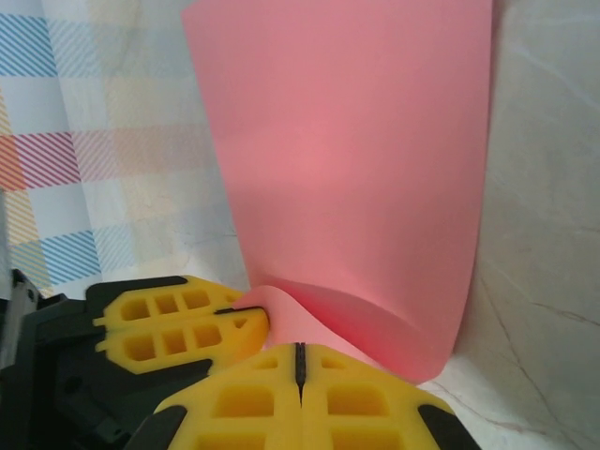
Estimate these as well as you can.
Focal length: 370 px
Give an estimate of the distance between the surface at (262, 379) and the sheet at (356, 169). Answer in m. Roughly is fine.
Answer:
That's roughly 0.06 meters.
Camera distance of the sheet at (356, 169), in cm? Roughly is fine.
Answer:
Roughly 10 centimeters from the viewpoint.
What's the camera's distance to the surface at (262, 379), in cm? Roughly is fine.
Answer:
I'd say 7 centimeters.
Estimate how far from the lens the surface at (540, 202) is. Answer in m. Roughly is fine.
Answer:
Estimated at 0.07 meters.
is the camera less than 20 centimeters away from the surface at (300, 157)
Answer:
Yes.
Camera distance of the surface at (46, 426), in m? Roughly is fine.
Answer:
Maybe 0.11 meters.
